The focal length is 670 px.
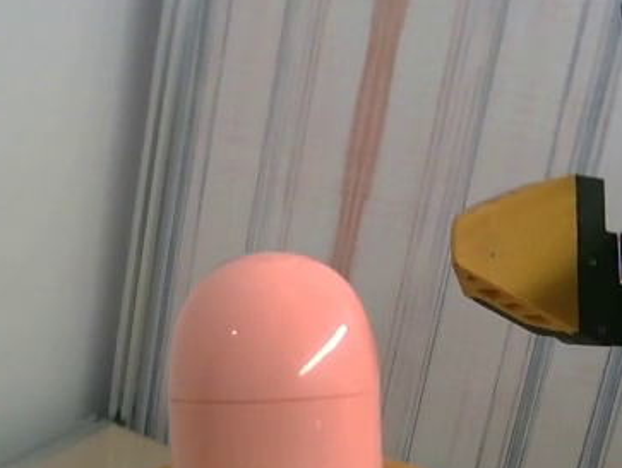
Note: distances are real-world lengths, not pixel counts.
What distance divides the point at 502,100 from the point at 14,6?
1.651ft

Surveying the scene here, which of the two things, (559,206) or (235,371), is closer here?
(235,371)

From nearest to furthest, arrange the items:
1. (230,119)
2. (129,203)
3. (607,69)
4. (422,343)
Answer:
(607,69) < (422,343) < (230,119) < (129,203)

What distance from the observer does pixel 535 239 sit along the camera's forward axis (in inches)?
9.62

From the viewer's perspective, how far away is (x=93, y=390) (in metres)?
0.92

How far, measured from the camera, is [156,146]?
0.83m

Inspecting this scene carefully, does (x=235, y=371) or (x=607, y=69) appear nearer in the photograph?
(x=235, y=371)

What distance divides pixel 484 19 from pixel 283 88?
23.2cm

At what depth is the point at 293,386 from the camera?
61mm

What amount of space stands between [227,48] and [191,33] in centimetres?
5.1

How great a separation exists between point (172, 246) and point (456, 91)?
1.309ft

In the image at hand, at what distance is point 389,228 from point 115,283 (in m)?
0.41

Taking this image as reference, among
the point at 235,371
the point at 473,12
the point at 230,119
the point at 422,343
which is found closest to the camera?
the point at 235,371

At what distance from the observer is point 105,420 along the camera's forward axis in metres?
0.88

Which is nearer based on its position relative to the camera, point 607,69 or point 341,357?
point 341,357

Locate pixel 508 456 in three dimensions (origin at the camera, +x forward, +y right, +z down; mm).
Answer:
(721, 211, 239)

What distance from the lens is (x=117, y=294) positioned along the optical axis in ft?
3.06

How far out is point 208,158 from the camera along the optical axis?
83.5 cm

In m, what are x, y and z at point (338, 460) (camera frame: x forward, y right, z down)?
(0.062, 0.003, 0.021)

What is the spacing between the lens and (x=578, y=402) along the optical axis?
69.2 cm

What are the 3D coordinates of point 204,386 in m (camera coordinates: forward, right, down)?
(0.062, -0.010, 0.014)

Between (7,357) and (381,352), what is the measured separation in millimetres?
434

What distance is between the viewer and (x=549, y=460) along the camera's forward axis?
27.81 inches
